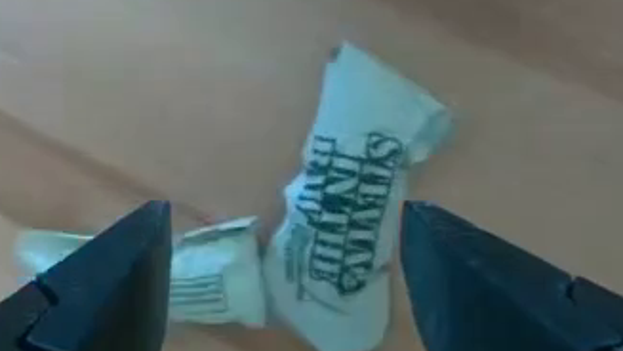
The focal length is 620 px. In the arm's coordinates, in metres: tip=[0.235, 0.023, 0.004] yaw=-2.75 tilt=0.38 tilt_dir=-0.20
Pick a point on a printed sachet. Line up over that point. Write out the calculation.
Printed sachet: pixel (345, 218)
Going straight down, the gripper lands at: (312, 219)
Error right in the image ≈ 0.006 m
Error up in the image ≈ 0.001 m
Image right, in the arm's axes = (cos(yaw), sin(yaw)) = (cos(-2.75), sin(-2.75)) = (-0.924, -0.382)
Image up, in the arm's axes = (-sin(yaw), cos(yaw)) = (0.382, -0.924)
Move = error right × image right + error up × image up = 0.006 × (-0.924, -0.382) + 0.001 × (0.382, -0.924) = (-0.005, -0.003) m
New position = tip + move = (0.235, 0.023) + (-0.005, -0.003) = (0.230, 0.020) m
Distance to move = √((-0.005)² + (-0.003)²) = 0.006 m
Lined up before moving (within 0.02 m)? 0.006 < 0.02, so yes
